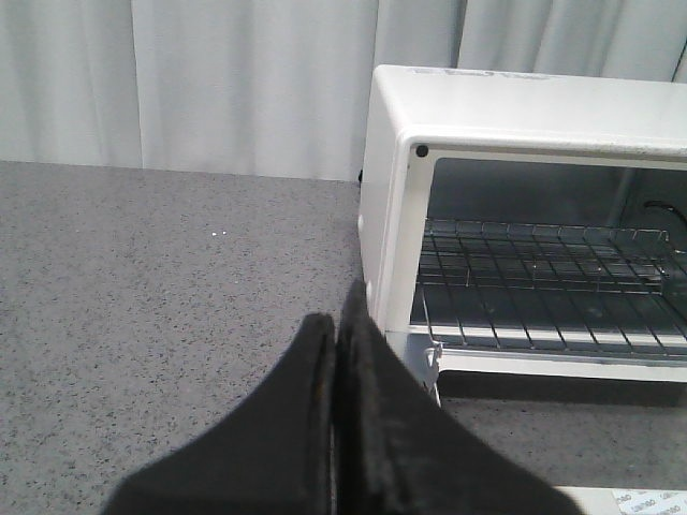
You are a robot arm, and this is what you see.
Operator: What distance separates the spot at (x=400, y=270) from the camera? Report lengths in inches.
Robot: 15
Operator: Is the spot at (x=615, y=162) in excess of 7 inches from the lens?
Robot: yep
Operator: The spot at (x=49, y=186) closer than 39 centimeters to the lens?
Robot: nope
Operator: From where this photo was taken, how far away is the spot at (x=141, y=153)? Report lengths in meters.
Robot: 0.75
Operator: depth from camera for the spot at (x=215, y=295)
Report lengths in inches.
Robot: 20
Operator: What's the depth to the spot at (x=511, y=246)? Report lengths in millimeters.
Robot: 549
